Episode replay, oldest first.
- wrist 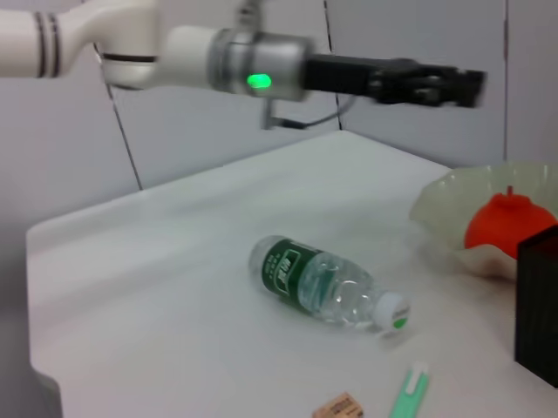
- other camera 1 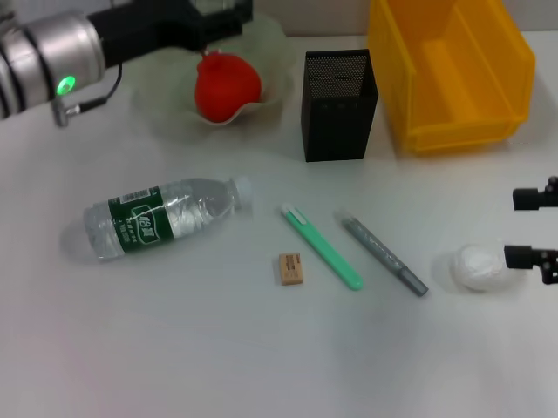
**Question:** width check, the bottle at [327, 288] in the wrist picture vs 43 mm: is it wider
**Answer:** yep

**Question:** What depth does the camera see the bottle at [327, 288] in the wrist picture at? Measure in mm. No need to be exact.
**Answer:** 483 mm

